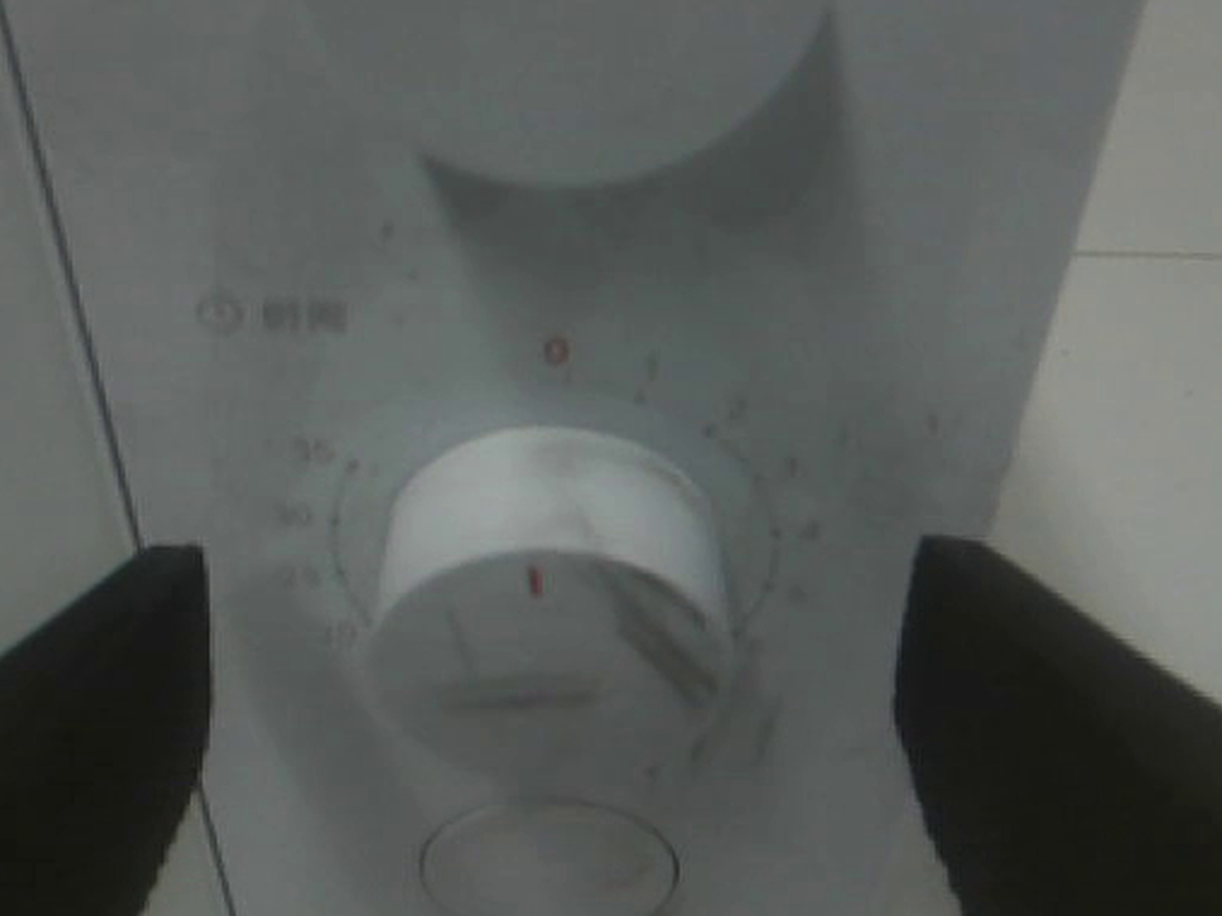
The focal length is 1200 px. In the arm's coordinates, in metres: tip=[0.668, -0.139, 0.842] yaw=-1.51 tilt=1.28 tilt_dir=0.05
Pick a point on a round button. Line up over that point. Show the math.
Round button: pixel (545, 876)
Going straight down, the gripper lands at: (557, 626)
Gap right in the picture ~ 0.003 m
Gap up in the picture ~ 0.009 m (measured in the arm's xy plane; from this camera angle, the point appears below the landing spot)
Picture right, in the arm's axes = (cos(yaw), sin(yaw)) = (cos(-1.51), sin(-1.51)) = (0.061, -0.998)
Picture up, in the arm's axes = (-sin(yaw), cos(yaw)) = (0.998, 0.061)
Move = gap right * picture right + gap up * picture up = 0.003 * (0.061, -0.998) + 0.009 * (0.998, 0.061) = (0.009, -0.002) m
Target = tip + move = (0.668, -0.139) + (0.009, -0.002) = (0.677, -0.141) m
Length of the move = sqrt(0.009**2 + (-0.002)**2) = 0.009 m
Lined up before moving (within 0.02 m)? 0.009 < 0.02, so yes
